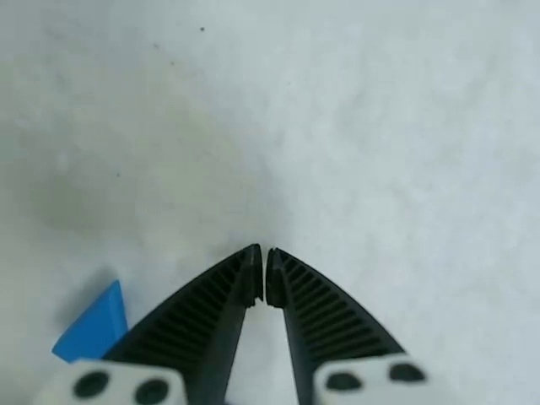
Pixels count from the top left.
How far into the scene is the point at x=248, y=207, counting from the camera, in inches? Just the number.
5

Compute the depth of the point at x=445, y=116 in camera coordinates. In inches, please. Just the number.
4

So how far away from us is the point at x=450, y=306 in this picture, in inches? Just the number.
5

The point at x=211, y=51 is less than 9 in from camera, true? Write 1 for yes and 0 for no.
1

